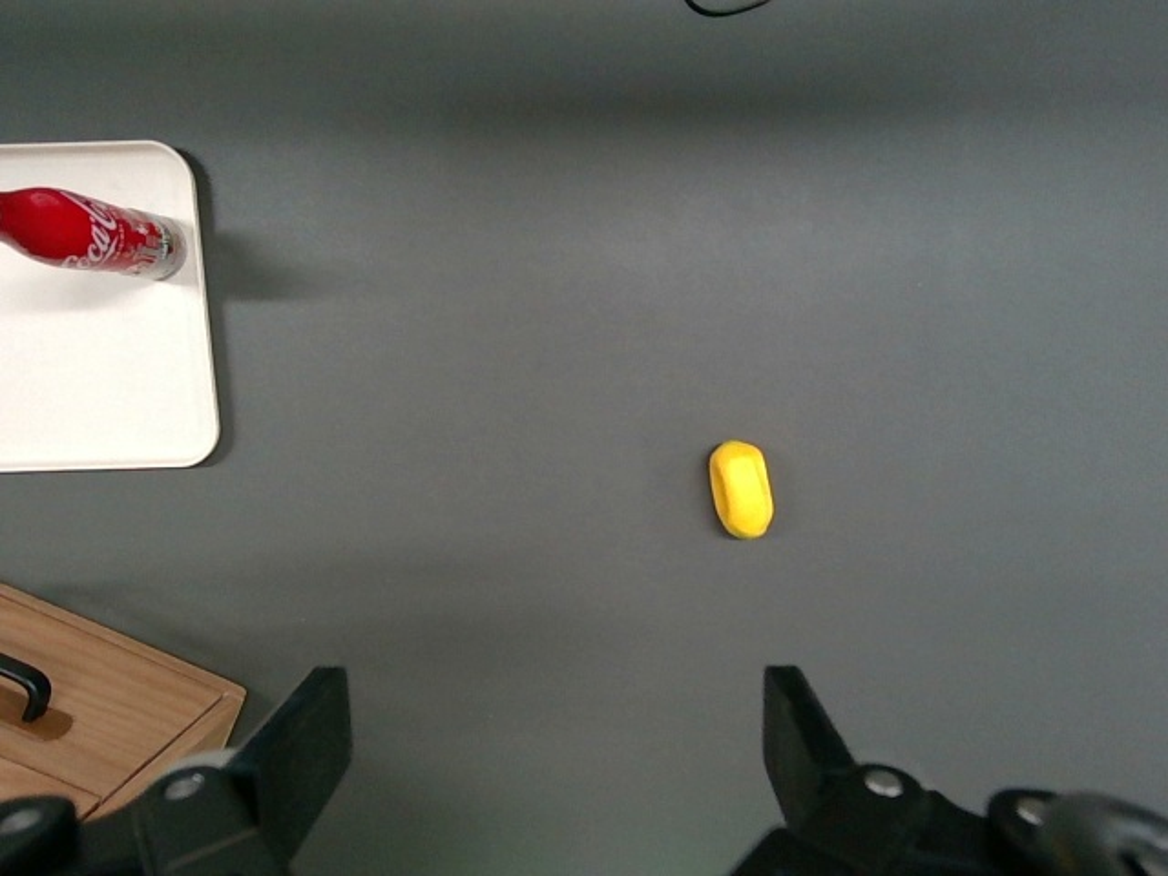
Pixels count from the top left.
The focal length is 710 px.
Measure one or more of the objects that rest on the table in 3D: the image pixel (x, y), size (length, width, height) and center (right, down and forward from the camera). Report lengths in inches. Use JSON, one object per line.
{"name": "yellow object", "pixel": [743, 500], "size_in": [3.2, 1.8, 1.9], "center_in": [5.0, 1.6, 22.9]}

